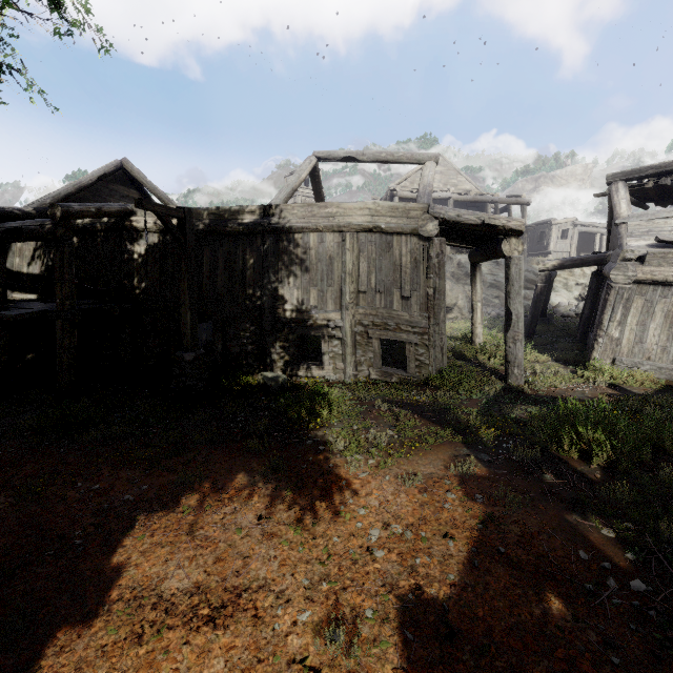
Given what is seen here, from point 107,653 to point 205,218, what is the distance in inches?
392

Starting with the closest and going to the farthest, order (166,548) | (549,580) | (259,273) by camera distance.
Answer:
(549,580) → (166,548) → (259,273)

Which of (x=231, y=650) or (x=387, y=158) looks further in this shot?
(x=387, y=158)

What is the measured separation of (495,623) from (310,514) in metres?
2.18

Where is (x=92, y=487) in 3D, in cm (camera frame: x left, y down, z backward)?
(366, 226, -503)

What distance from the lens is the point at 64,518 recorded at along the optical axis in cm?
436

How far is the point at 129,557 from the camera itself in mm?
3676

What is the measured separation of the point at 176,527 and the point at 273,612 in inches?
69.4

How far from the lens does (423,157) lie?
12836mm

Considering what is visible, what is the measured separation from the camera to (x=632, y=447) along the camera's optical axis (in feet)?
17.8

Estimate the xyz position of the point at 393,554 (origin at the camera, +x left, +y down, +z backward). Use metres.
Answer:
(-0.61, 2.34, -3.61)

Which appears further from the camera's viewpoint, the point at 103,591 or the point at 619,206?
the point at 619,206

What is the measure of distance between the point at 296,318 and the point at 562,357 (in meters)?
8.78

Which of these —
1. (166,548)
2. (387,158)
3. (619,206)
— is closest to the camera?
(166,548)

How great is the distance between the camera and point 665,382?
872 cm

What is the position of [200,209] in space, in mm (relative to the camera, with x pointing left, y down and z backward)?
(4148, -3860, -10250)

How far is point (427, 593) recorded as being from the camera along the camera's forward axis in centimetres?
314

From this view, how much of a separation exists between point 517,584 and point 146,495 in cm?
469

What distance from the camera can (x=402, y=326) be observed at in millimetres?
9453

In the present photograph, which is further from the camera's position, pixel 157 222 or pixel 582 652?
pixel 157 222

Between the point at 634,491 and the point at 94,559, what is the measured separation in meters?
6.54

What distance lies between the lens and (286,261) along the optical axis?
389 inches

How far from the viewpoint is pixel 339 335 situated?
9727mm
